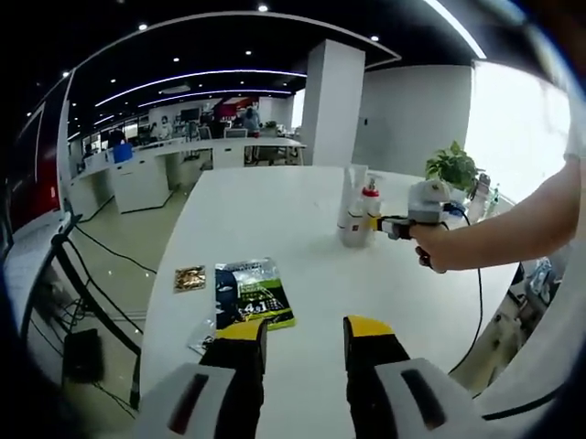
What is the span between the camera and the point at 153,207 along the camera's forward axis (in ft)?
6.756

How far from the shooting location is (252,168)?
1.022 m

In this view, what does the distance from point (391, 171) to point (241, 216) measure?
3.068m

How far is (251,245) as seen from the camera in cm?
42.1

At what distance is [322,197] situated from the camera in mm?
715

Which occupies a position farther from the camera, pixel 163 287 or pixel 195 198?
pixel 195 198

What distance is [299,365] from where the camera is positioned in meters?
0.208

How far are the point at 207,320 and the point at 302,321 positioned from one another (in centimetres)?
14.5

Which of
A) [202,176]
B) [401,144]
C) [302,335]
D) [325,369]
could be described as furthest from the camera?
[401,144]

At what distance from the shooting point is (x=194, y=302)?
269 millimetres

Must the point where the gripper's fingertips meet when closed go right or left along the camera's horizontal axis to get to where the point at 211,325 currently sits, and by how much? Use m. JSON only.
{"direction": "left", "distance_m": 0.130}

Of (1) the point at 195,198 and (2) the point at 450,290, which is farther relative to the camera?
(1) the point at 195,198

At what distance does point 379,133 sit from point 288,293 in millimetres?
3522

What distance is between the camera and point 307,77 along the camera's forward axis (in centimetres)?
245.3

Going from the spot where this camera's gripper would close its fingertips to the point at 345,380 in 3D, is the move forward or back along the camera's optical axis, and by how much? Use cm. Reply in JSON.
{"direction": "forward", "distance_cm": 6.6}

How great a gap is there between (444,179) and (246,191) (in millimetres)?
1078

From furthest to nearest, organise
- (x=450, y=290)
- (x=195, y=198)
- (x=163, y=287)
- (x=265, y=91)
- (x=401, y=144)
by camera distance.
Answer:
(x=265, y=91)
(x=401, y=144)
(x=195, y=198)
(x=450, y=290)
(x=163, y=287)

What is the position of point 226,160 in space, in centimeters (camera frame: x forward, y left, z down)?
(212.6, 91.7, -86.9)

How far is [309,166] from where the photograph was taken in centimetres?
114.8

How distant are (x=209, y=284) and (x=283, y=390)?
0.712 feet

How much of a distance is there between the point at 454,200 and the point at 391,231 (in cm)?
77.0

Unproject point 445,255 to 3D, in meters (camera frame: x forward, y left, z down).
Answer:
(0.247, -0.230, 0.038)

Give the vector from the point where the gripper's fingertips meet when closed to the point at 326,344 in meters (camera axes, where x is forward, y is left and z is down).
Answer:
(0.114, -0.037, 0.108)

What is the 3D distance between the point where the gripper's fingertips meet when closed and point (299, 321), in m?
0.168

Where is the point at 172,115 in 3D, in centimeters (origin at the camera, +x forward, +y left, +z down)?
(396.8, 378.9, -340.7)

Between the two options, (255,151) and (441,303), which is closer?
(441,303)

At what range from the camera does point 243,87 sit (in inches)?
182.97
